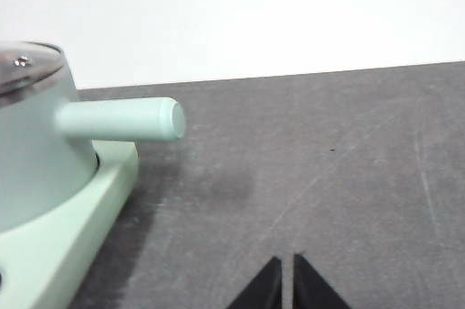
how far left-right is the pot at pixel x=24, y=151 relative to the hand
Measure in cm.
17.1 cm to the left.
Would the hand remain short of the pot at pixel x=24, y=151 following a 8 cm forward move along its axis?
yes
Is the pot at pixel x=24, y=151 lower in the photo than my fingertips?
No.
